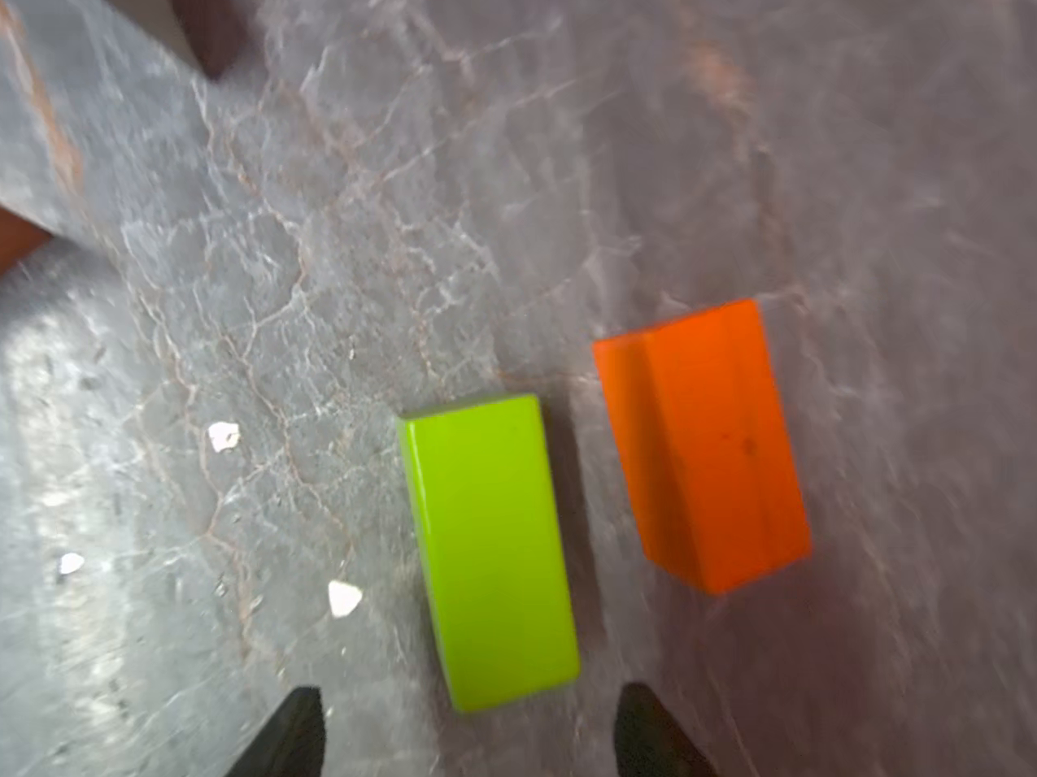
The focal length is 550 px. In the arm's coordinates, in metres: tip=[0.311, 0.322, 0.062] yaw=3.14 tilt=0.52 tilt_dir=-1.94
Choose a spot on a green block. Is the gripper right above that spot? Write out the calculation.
Green block: pixel (490, 553)
Spot straight below the gripper: (445, 668)
Offset right in the picture: about 0.009 m
Offset up in the picture: about 0.022 m
Picture right, in the arm's axes = (cos(yaw), sin(yaw)) = (cos(3.14), sin(3.14)) = (-1.000, 0.002)
Picture up, in the arm's axes = (-sin(yaw), cos(yaw)) = (-0.002, -1.000)
Move = offset right * picture right + offset up * picture up = 0.009 * (-1.000, 0.002) + 0.022 * (-0.002, -1.000) = (-0.009, -0.022) m
Target = tip + move = (0.311, 0.322) + (-0.009, -0.022) = (0.302, 0.300) m
Length of the move = sqrt((-0.009)^2 + (-0.022)^2) = 0.024 m
Lined up (within 0.02 m)? 0.024 >= 0.02, so no
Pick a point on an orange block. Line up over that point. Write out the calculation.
Orange block: pixel (706, 444)
Spot straight below the gripper: (445, 668)
Offset right in the picture: about 0.059 m
Offset up in the picture: about 0.044 m
Picture right, in the arm's axes = (cos(yaw), sin(yaw)) = (cos(3.14), sin(3.14)) = (-1.000, 0.002)
Picture up, in the arm's axes = (-sin(yaw), cos(yaw)) = (-0.002, -1.000)
Move = offset right * picture right + offset up * picture up = 0.059 * (-1.000, 0.002) + 0.044 * (-0.002, -1.000) = (-0.059, -0.044) m
Target = tip + move = (0.311, 0.322) + (-0.059, -0.044) = (0.252, 0.278) m
Length of the move = sqrt((-0.059)^2 + (-0.044)^2) = 0.074 m
Lined up before moving (within 0.02 m)? 0.074 >= 0.02, so no
